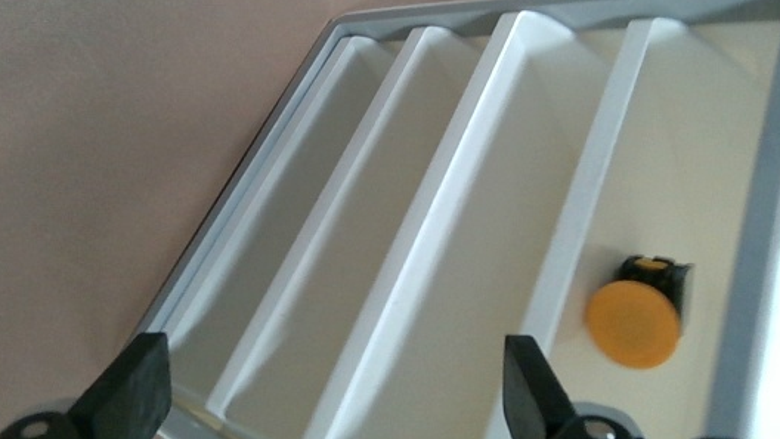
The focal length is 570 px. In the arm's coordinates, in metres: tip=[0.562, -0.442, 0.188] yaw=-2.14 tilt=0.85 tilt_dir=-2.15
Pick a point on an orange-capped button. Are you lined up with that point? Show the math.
Orange-capped button: at (634, 320)
Where the gripper would land if it went straight down: (66, 253)
Gap right in the picture ~ 0.163 m
Gap up in the picture ~ -0.031 m
Picture right, in the arm's axes = (cos(yaw), sin(yaw)) = (cos(-2.14), sin(-2.14)) = (-0.539, -0.842)
Picture up, in the arm's axes = (-sin(yaw), cos(yaw)) = (0.842, -0.539)
Move = gap right * picture right + gap up * picture up = 0.163 * (-0.539, -0.842) + (-0.031) * (0.842, -0.539) = (-0.114, -0.121) m
Target = tip + move = (0.562, -0.442) + (-0.114, -0.121) = (0.448, -0.563) m
Distance to move = sqrt((-0.114)**2 + (-0.121)**2) = 0.166 m
Lined up (within 0.02 m)? 0.166 >= 0.02, so no
